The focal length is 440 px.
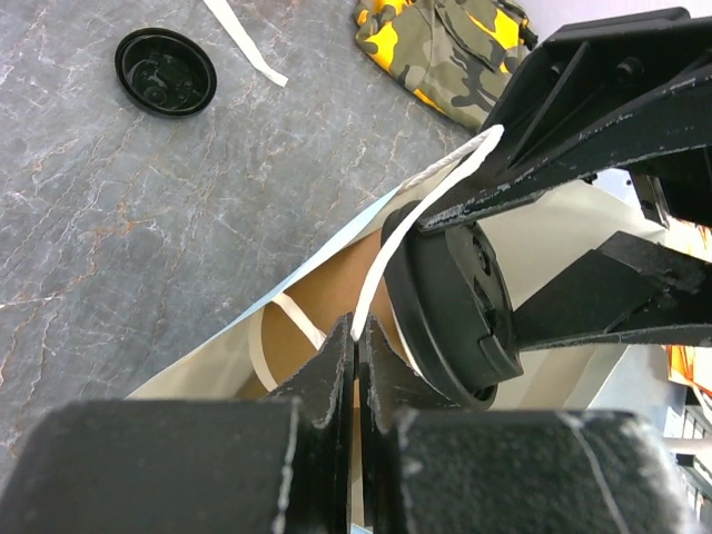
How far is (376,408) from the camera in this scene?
0.239 feet

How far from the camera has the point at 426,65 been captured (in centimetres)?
58.9

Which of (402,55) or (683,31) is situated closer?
(683,31)

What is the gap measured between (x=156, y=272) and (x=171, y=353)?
0.074 meters

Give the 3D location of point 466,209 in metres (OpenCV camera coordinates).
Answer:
(0.035, -0.020, 0.146)

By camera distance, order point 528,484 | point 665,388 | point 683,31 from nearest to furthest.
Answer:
1. point 528,484
2. point 683,31
3. point 665,388

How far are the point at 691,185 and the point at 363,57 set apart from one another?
19.80 inches

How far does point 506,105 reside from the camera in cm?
15.9

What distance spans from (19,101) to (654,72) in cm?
45.4

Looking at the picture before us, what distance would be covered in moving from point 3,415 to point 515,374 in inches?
14.23

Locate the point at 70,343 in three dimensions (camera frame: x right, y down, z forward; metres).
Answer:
(-0.233, 0.060, 0.345)

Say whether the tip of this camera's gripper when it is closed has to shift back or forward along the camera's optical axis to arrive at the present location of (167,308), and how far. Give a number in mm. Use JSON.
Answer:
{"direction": "forward", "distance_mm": 237}

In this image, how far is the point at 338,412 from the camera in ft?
0.244

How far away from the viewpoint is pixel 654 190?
17.4 cm

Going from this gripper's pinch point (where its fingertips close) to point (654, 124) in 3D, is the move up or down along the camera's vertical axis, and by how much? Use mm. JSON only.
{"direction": "up", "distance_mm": 55}

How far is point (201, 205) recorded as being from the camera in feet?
1.388

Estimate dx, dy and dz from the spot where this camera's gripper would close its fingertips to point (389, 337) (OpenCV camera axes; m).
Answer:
(0.011, 0.005, 0.000)

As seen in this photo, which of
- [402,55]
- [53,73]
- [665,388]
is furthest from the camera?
[665,388]

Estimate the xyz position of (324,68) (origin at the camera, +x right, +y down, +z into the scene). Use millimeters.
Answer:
(-47, -248, 538)

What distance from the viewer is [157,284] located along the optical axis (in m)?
0.387

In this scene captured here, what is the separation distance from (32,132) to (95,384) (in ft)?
0.717

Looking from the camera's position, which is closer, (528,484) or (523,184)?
(528,484)

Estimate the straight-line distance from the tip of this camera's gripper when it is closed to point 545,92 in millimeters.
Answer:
107

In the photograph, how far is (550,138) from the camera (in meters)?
0.140

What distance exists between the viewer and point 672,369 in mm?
741

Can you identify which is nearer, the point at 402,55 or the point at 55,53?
the point at 55,53

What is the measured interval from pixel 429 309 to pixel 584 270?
0.092 metres
